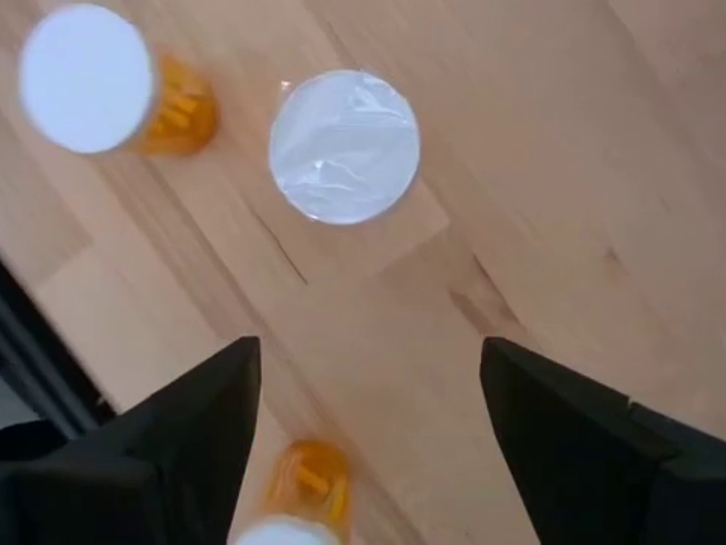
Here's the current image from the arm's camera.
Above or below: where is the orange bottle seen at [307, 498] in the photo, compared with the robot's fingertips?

below

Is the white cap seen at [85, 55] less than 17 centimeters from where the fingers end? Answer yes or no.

yes

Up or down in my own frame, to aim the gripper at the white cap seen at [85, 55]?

up

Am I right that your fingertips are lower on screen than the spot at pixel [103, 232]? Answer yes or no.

yes

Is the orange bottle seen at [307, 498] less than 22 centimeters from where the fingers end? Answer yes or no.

yes

